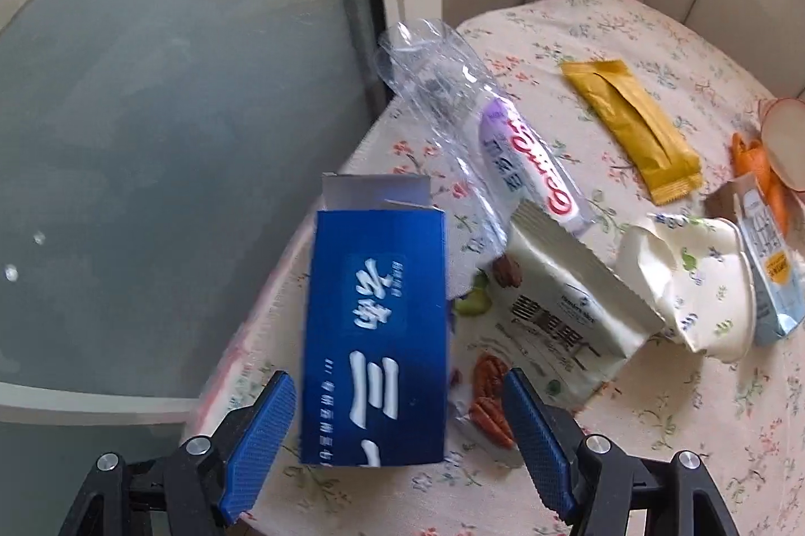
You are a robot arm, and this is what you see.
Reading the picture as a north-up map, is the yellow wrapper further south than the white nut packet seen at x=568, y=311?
no
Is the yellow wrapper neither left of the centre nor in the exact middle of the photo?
yes
